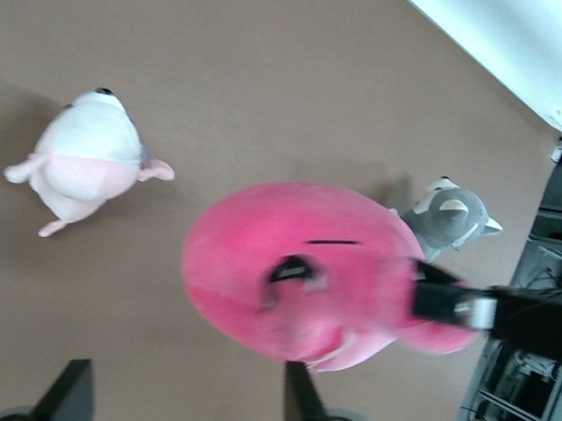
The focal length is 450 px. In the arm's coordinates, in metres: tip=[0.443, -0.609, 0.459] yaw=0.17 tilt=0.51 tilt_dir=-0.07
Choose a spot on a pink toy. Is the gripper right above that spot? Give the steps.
Pink toy: pixel (300, 268)
Spot straight below the gripper: (33, 215)
Gap right in the image ≈ 0.174 m
Gap up in the image ≈ -0.019 m
Image right, in the arm's axes = (cos(yaw), sin(yaw)) = (cos(0.17), sin(0.17)) = (0.986, 0.169)
Image up, in the arm's axes = (-sin(yaw), cos(yaw)) = (-0.169, 0.986)
Move = gap right · image right + gap up · image up = 0.174 · (0.986, 0.169) + (-0.019) · (-0.169, 0.986) = (0.175, 0.011) m
New position = tip + move = (0.443, -0.609) + (0.175, 0.011) = (0.618, -0.598) m
Distance to move = √(0.175² + 0.011²) = 0.175 m
Lined up (within 0.02 m)? 0.175 ≥ 0.02, so no
